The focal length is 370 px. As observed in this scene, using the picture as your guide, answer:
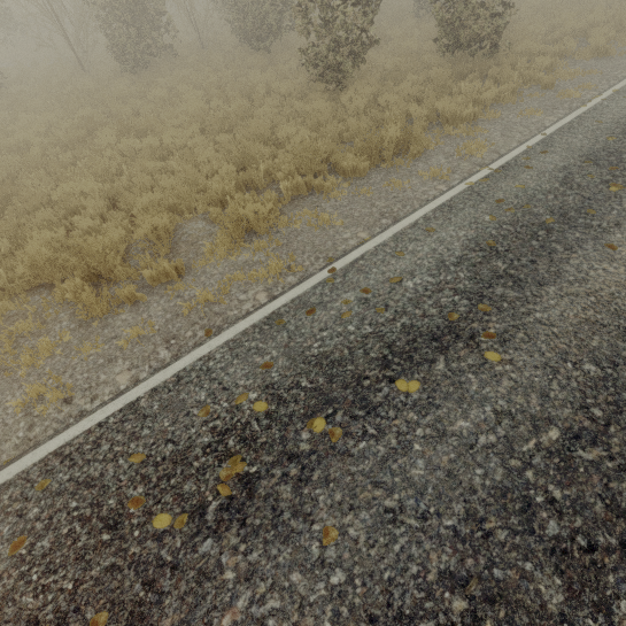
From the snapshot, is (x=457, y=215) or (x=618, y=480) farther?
(x=457, y=215)

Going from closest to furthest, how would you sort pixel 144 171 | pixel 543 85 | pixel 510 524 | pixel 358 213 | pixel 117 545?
pixel 510 524 → pixel 117 545 → pixel 358 213 → pixel 144 171 → pixel 543 85

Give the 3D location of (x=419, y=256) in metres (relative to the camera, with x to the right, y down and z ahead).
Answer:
(1.48, -0.78, 5.07)

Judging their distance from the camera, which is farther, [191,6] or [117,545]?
[191,6]

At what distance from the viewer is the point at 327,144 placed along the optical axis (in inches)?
296

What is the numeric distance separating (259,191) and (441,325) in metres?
5.03

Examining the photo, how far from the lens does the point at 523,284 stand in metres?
4.38

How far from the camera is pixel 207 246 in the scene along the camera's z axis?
20.7 ft

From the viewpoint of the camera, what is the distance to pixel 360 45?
10.1 metres

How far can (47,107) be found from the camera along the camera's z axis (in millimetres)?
13945

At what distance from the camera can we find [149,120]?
34.5ft

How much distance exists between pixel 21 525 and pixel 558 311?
5588 mm

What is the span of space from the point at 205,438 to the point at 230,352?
42.8 inches

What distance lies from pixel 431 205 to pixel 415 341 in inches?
121

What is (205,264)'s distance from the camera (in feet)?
19.4

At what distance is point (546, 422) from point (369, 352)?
5.63 feet

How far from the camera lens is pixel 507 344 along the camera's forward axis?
3.79 m

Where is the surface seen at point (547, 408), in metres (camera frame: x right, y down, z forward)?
(2.09, 0.85, 3.24)

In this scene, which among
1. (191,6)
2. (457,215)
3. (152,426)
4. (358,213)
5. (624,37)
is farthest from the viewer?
(191,6)

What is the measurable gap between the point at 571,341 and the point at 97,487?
4.77 meters

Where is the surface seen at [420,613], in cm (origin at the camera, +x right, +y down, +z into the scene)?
(71, 196, 237)

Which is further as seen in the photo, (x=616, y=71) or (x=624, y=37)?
(x=624, y=37)

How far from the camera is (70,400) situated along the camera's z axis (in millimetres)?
4318
